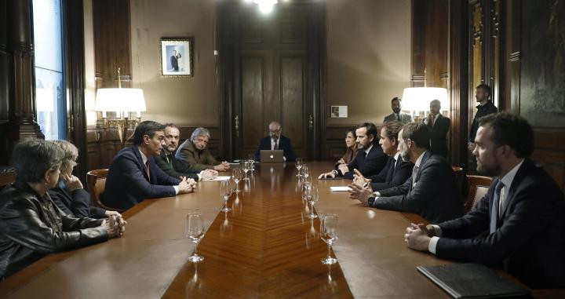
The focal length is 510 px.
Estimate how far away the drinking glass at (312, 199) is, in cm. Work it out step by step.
Edges: (311, 184), (312, 219)
Physical size: about 19.7 cm
Size in pixels = sqrt((312 - 311)^2 + (219 - 184)^2) = 35 px
Distance = focal length * physical size / size in pixels = 510 * 19.7 / 35 = 287.1 cm
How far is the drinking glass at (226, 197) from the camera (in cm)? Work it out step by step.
Edges: (226, 179), (226, 212)
Physical size: about 19.1 cm
Size in pixels = 212 - 179 = 33 px
Distance = focal length * physical size / size in pixels = 510 * 19.1 / 33 = 295.2 cm
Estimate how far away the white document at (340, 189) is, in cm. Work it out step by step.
Edges: (329, 189), (351, 188)
Physical size: about 15.6 cm
Size in pixels = sqrt((351 - 329)^2 + (189 - 188)^2) = 22 px
Distance = focal length * physical size / size in pixels = 510 * 15.6 / 22 = 361.6 cm
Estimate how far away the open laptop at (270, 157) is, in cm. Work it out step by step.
Edges: (259, 157), (284, 157)
Physical size: about 30.7 cm
Size in pixels = 284 - 259 = 25 px
Distance = focal length * physical size / size in pixels = 510 * 30.7 / 25 = 626.3 cm
